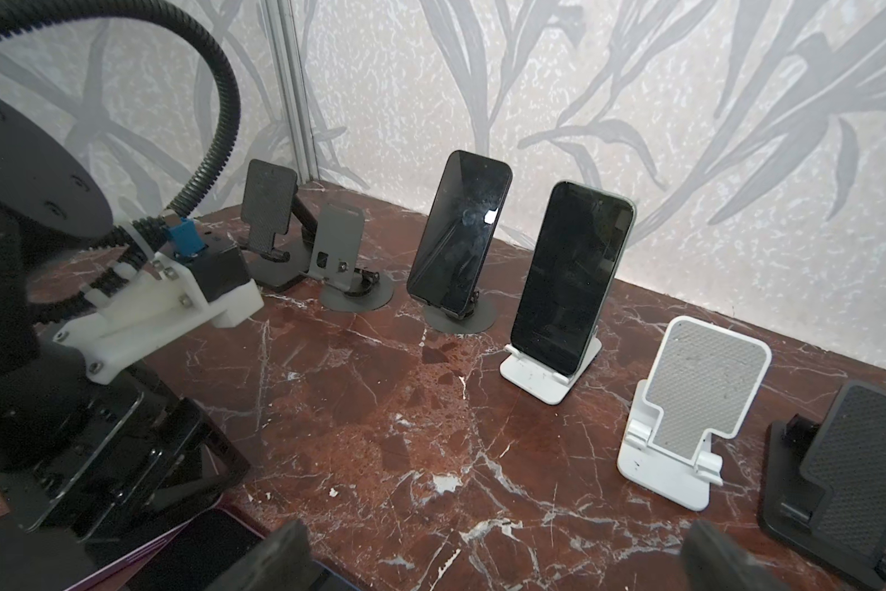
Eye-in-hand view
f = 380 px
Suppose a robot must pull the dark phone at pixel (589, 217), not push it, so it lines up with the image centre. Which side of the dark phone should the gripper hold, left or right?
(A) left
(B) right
A
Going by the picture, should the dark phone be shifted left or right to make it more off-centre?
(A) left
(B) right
B
